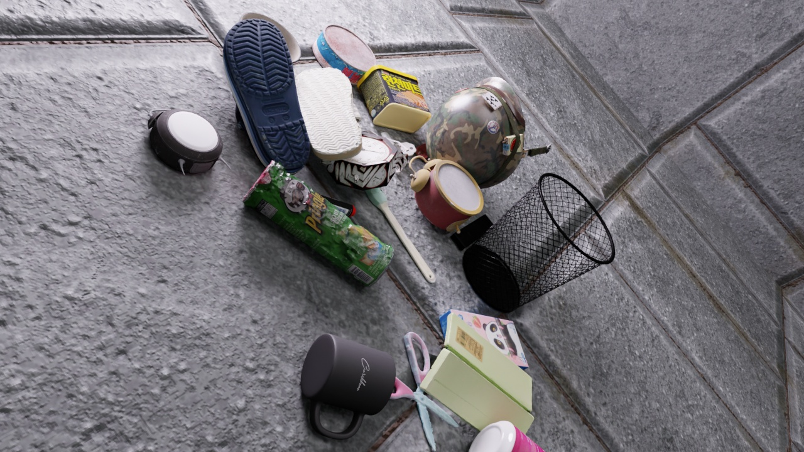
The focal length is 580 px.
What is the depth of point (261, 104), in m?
0.84
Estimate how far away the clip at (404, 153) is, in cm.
112.3
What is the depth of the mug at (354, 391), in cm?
68.8
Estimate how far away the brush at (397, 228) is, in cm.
98.7
